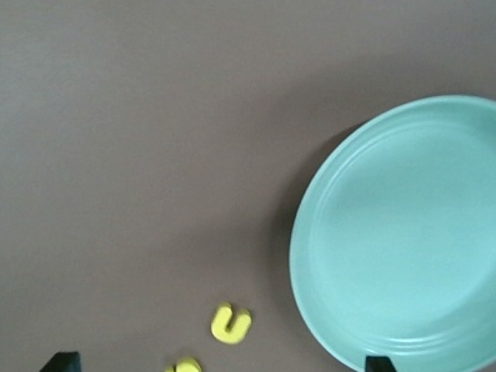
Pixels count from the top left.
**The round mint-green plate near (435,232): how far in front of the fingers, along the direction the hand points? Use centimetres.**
17.2 centimetres.

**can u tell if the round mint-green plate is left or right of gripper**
Right.

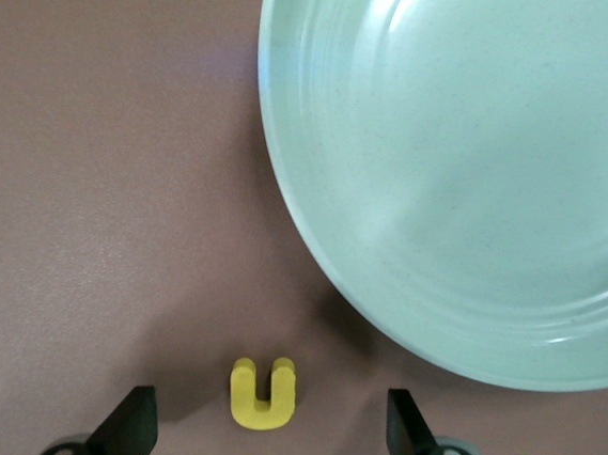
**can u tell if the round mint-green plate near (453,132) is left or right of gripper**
Right.

